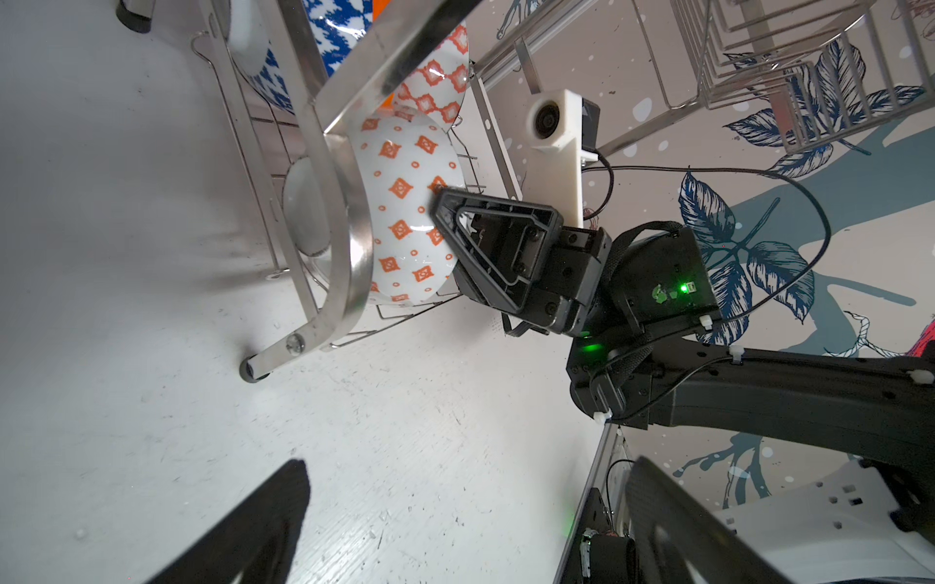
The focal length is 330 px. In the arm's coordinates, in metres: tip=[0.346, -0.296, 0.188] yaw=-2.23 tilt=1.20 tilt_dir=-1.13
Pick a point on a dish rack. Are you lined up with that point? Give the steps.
Dish rack: at (323, 100)
Where the gripper would land if lowered straight down: (236, 481)
Error right in the image: about -0.059 m (measured parallel to the ground, though from here the point appears right of the landing spot)
Error up in the image: about 0.106 m
Image right, in the arm's axes = (cos(yaw), sin(yaw)) = (cos(-2.23), sin(-2.23)) = (-0.612, -0.790)
Image up, in the arm's axes = (-sin(yaw), cos(yaw)) = (0.790, -0.612)
Move = error right * image right + error up * image up = -0.059 * (-0.612, -0.790) + 0.106 * (0.790, -0.612) = (0.120, -0.018) m
Goal = tip + move = (0.346, -0.296) + (0.120, -0.018) = (0.466, -0.314) m
Length of the move = sqrt(0.120^2 + (-0.018)^2) = 0.121 m
Lined up (within 0.02 m)? 0.121 >= 0.02, so no
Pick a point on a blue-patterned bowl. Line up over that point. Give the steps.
Blue-patterned bowl: at (339, 19)
Where the gripper would land if lowered straight down: (236, 481)
Error right in the image: about -0.058 m (measured parallel to the ground, though from here the point appears right of the landing spot)
Error up in the image: about 0.191 m
Image right, in the arm's axes = (cos(yaw), sin(yaw)) = (cos(-2.23), sin(-2.23)) = (-0.612, -0.790)
Image up, in the arm's axes = (-sin(yaw), cos(yaw)) = (0.790, -0.612)
Move = error right * image right + error up * image up = -0.058 * (-0.612, -0.790) + 0.191 * (0.790, -0.612) = (0.186, -0.071) m
Goal = tip + move = (0.346, -0.296) + (0.186, -0.071) = (0.532, -0.367) m
Length of the move = sqrt(0.186^2 + (-0.071)^2) = 0.199 m
Lined up before moving (within 0.02 m)? 0.199 >= 0.02, so no
